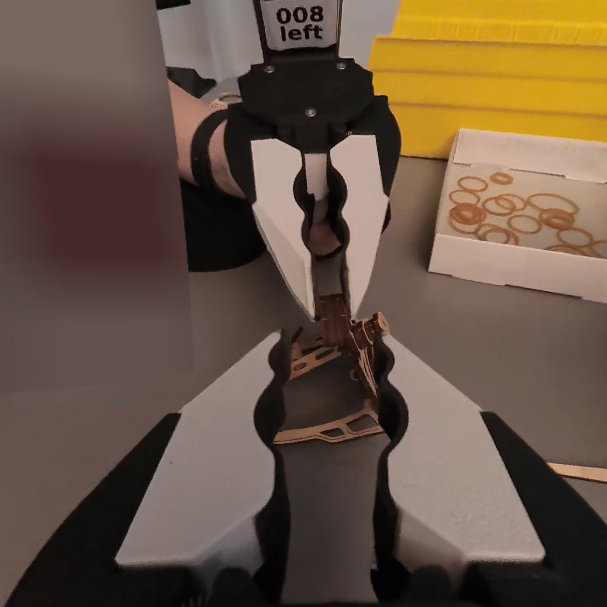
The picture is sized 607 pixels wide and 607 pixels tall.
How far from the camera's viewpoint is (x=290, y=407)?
0.22 meters

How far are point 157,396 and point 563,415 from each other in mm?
236

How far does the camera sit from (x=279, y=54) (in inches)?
9.72

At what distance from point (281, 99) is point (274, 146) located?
3.1 cm

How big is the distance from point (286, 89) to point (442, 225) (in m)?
0.17

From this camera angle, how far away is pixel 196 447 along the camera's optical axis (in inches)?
3.23

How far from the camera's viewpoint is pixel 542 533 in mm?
57

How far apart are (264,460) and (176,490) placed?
0.057 feet

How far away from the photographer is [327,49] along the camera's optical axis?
0.805 feet

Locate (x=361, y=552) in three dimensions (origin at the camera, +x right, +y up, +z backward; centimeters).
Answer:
(2.6, -11.5, -15.9)

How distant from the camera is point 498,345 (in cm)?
24.0

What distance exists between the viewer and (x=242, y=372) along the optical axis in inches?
4.25

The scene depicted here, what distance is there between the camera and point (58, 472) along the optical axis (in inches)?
7.91

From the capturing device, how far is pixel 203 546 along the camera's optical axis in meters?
0.06

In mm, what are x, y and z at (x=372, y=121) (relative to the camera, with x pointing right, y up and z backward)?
(39, 94, -225)

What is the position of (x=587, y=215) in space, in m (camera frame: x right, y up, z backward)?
(0.252, 0.073, -0.337)
